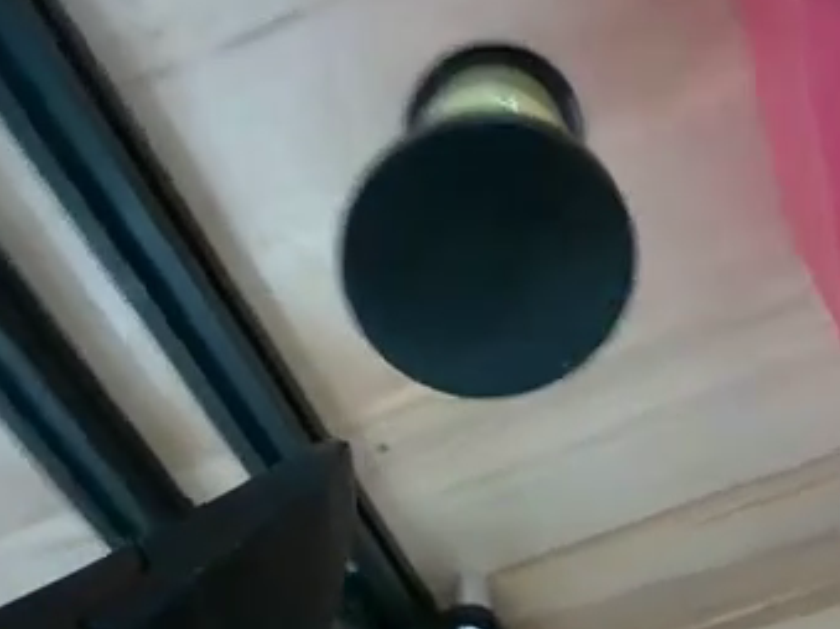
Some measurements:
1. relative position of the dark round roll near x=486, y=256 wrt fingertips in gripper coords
1.6 centimeters left, then 2.8 centimeters up, then 2.3 centimeters forward
